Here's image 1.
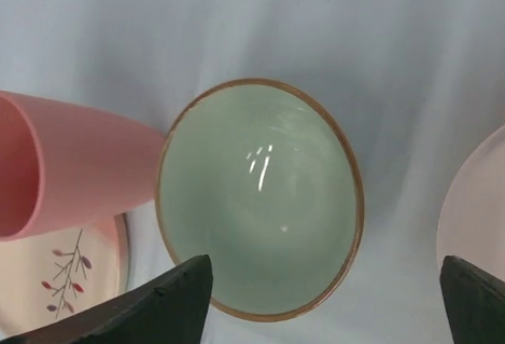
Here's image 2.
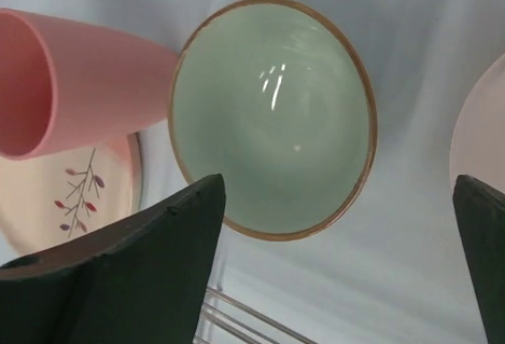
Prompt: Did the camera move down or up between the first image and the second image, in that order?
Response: down

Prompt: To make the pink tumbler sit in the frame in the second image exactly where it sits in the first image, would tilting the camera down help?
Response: no

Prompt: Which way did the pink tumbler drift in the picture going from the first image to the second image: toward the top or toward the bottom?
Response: toward the top

